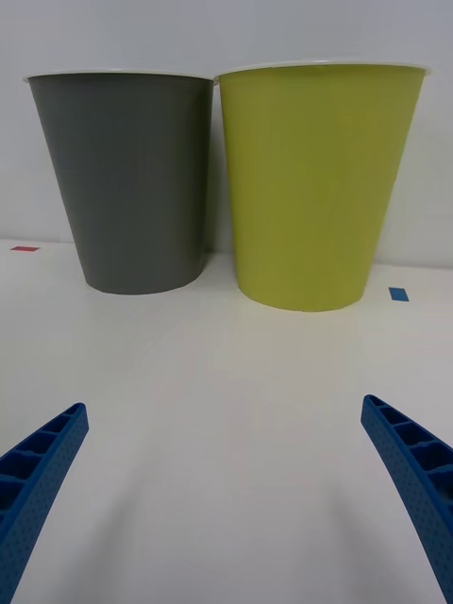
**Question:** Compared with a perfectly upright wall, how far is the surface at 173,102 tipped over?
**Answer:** 12°

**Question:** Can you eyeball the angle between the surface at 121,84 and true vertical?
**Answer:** 11°

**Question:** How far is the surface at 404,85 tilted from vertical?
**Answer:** 10°

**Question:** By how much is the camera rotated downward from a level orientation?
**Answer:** 27°

